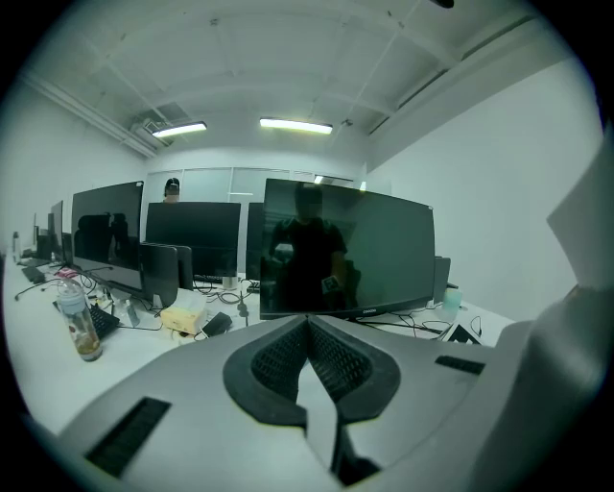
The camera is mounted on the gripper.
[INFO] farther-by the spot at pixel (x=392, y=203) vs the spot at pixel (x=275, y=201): 7.2 cm
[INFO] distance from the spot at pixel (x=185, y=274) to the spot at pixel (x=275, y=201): 47.2 cm
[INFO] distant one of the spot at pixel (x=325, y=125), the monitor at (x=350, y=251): the spot at pixel (x=325, y=125)
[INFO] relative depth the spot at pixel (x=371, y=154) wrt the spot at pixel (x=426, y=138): 149.1 cm
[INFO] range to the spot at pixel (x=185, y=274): 46.8 cm
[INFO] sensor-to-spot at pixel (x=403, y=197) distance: 207.4 cm
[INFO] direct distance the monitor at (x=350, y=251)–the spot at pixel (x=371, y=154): 370.6 cm
